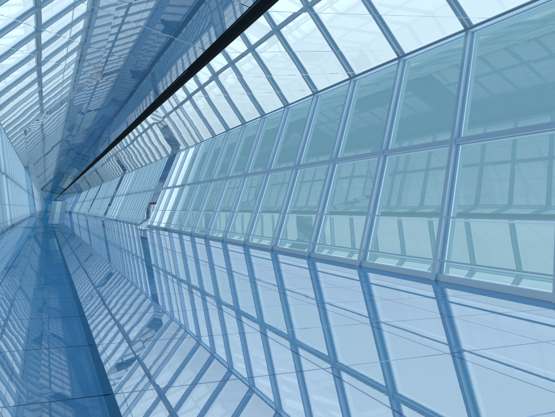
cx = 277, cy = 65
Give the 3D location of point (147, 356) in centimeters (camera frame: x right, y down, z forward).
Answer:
(-82, 185, 291)

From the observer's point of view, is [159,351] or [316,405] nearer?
[316,405]

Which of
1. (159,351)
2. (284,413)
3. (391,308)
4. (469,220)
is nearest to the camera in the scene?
(284,413)

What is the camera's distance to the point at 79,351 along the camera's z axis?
2.97 meters

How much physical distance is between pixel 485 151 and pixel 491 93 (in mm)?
7212

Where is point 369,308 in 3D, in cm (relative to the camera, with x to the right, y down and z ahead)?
(95, 249, 470)

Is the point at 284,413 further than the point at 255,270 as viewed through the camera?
No

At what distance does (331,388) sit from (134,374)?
1098 millimetres

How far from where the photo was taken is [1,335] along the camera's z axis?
3280mm

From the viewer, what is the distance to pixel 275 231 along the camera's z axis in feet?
40.9

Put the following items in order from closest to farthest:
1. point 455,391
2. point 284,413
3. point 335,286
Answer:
point 284,413, point 455,391, point 335,286

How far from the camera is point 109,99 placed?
498 inches

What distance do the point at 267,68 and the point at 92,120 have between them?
29.0 ft

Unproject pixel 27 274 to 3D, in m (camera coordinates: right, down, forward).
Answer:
(-3.42, 2.85, 6.27)

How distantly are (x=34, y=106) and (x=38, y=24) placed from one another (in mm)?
8383

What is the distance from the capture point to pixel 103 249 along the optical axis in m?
10.6

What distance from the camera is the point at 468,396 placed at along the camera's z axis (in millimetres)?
2433

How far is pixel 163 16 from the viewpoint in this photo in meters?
7.09

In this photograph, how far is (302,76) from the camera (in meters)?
11.2

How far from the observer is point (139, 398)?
2.25 m

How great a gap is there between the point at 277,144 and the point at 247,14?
921cm

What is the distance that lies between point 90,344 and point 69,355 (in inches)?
10.4

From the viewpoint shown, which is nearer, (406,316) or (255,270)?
(406,316)
